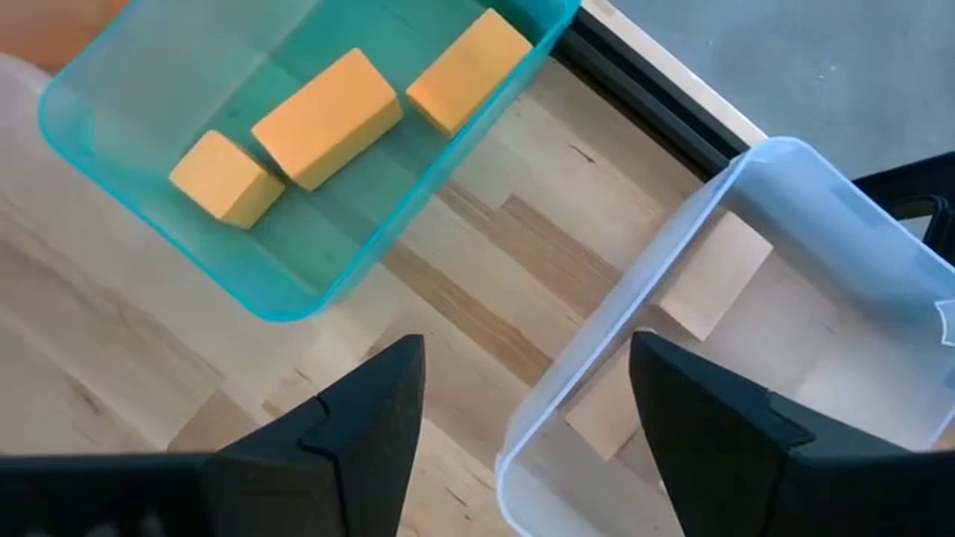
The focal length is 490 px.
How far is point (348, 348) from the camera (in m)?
0.241
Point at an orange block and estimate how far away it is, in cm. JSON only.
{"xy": [339, 112], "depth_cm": 21.7}
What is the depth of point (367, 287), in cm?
24.4
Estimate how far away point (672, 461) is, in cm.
8.7
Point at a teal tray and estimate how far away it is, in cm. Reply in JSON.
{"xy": [194, 64], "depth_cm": 22.6}
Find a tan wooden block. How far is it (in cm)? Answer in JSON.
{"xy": [724, 260], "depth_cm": 23.9}
